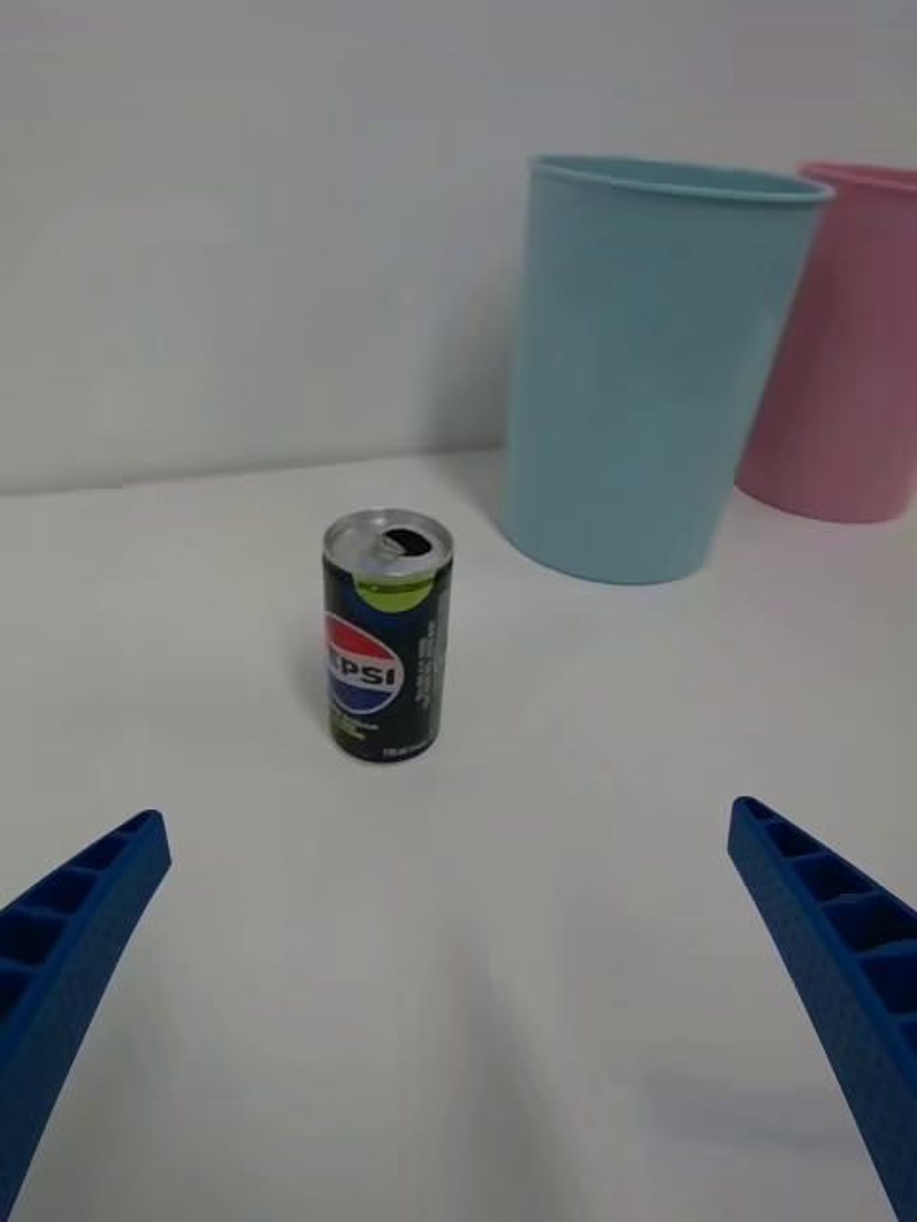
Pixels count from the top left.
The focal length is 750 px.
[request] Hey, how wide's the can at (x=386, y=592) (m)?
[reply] 0.050m
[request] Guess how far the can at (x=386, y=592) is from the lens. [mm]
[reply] 284mm
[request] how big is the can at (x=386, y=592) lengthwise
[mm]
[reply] 111mm
